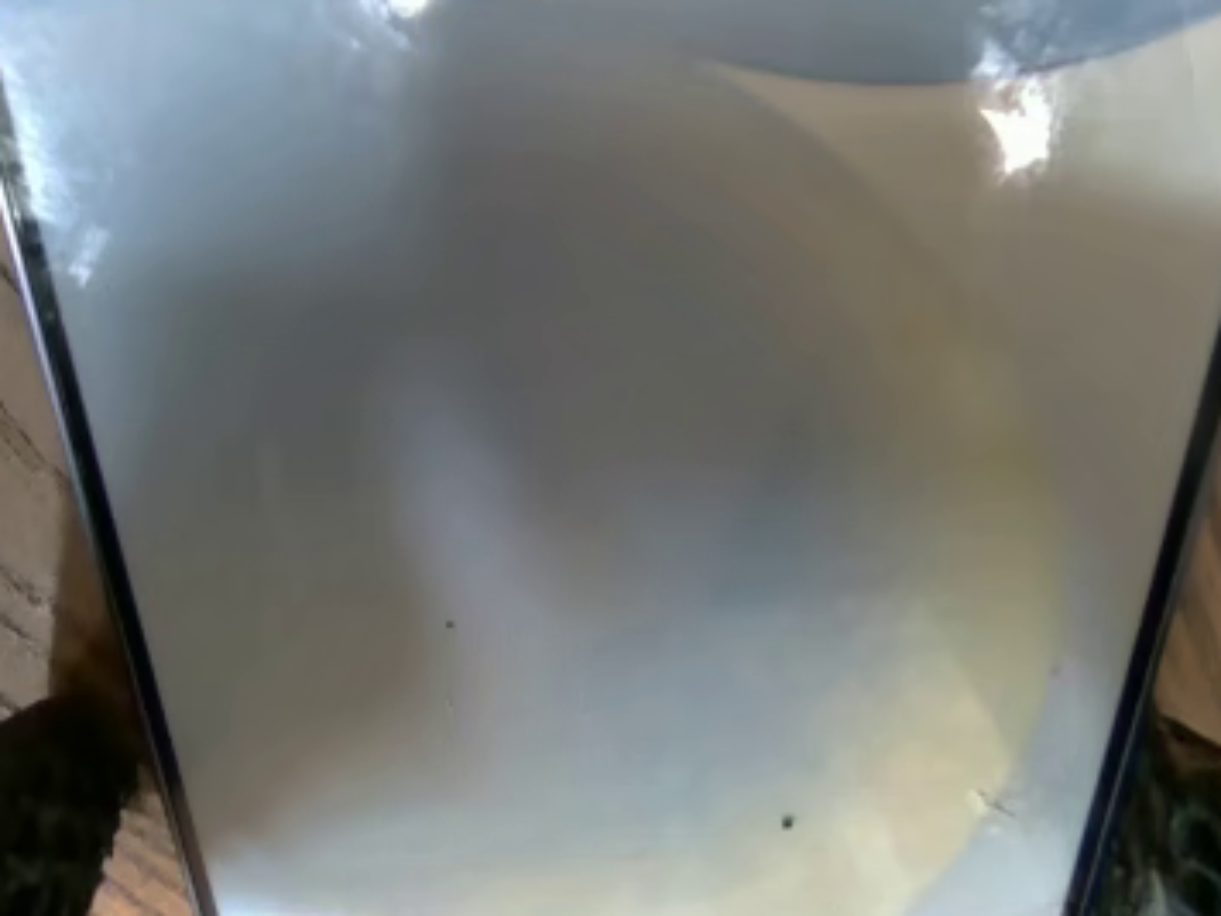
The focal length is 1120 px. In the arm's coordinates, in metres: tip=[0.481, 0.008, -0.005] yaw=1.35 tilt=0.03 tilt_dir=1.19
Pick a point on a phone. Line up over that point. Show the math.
Phone: at (649, 125)
Going straight down, the gripper lands at: (599, 764)
Error right in the picture ~ 0.003 m
Error up in the picture ~ 0.055 m
Picture right, in the arm's axes = (cos(yaw), sin(yaw)) = (cos(1.35), sin(1.35)) = (0.219, 0.976)
Picture up, in the arm's axes = (-sin(yaw), cos(yaw)) = (-0.976, 0.219)
Move = error right * picture right + error up * picture up = 0.003 * (0.219, 0.976) + 0.055 * (-0.976, 0.219) = (-0.053, 0.015) m
Target = tip + move = (0.481, 0.008) + (-0.053, 0.015) = (0.428, 0.023) m
Length of the move = sqrt((-0.053)**2 + 0.015**2) = 0.055 m
Lined up already (within 0.02 m)? 0.055 >= 0.02, so no
